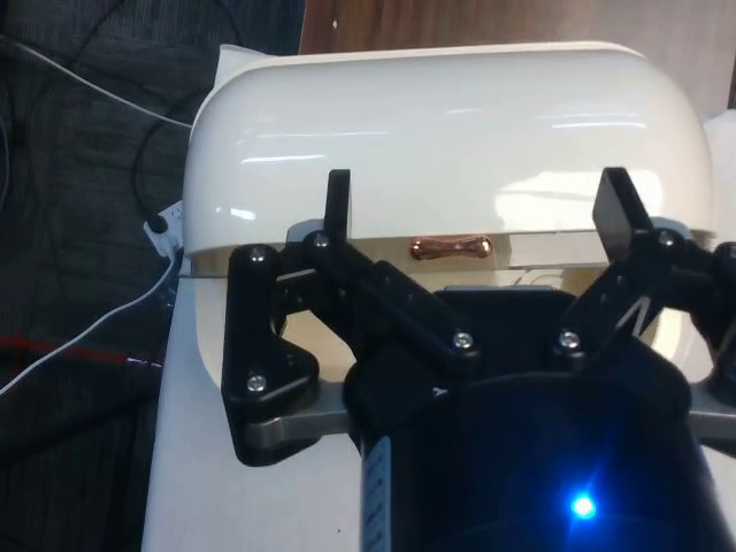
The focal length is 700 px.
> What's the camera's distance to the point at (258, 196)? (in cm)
39.5 cm
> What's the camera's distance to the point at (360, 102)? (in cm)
41.1 cm
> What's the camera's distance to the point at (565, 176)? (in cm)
39.6 cm
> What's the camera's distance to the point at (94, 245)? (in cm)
152.5 cm
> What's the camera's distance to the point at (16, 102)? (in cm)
153.5 cm
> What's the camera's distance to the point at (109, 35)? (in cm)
150.0 cm
